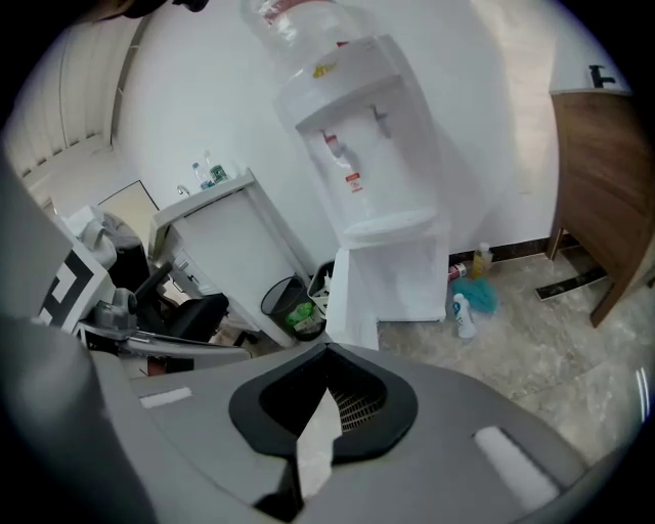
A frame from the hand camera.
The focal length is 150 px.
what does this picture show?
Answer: a wide, tilted view from a gripper of a white water cooler against a wall, with a bin, a counter and a wooden cabinet around it.
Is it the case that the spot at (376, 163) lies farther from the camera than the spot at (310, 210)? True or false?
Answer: False.
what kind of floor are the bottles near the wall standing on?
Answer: a shiny grey floor with a marbled, stone-like look.
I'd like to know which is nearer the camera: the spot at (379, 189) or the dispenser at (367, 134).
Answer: dispenser at (367, 134)
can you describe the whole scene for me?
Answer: it's a tilted fisheye view of a room with white walls, with grey gripper parts along the bottom holding a piece of white material. a white water dispenser with a clear bottle on top stands against the wall, next to a dark trash bin and a white counter with bottles on it. on the right there's a brown wooden cabinet with a black faucet above it, and some bottles and a teal item sit on the floor.
